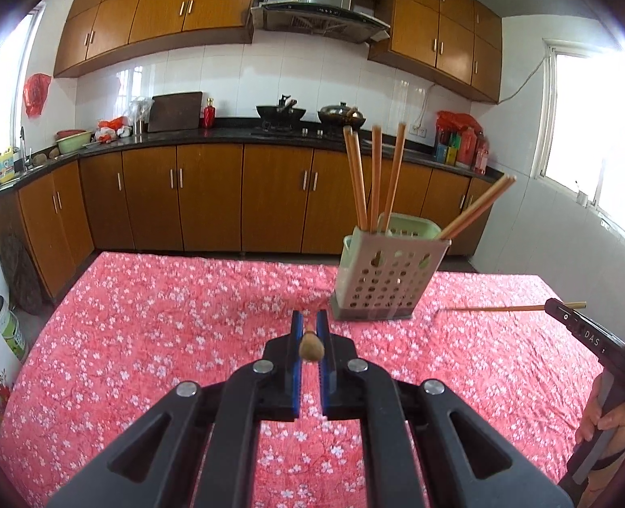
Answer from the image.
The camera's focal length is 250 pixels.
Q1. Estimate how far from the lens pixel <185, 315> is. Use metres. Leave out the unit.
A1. 0.30

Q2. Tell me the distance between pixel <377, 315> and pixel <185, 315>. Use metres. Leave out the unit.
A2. 0.27

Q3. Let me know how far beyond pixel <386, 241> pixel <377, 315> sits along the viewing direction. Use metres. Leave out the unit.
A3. 0.07

